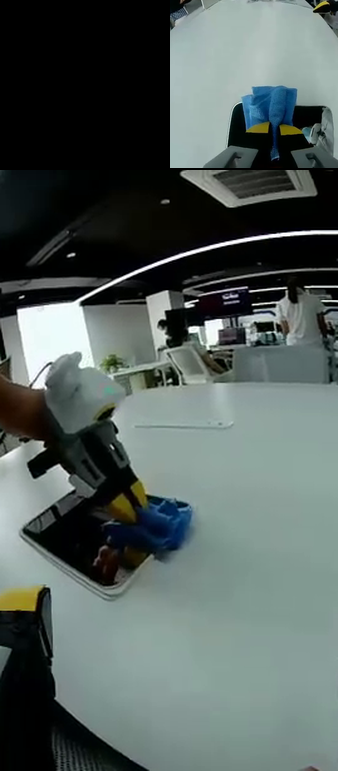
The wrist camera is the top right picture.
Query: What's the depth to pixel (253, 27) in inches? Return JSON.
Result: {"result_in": 11.0}
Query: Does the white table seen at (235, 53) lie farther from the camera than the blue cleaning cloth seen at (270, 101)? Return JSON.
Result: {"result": true}
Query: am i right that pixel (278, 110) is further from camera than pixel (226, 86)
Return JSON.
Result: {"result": false}
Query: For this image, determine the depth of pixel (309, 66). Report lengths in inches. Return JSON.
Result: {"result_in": 6.9}
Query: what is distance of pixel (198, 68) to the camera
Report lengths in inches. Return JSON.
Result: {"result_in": 8.7}
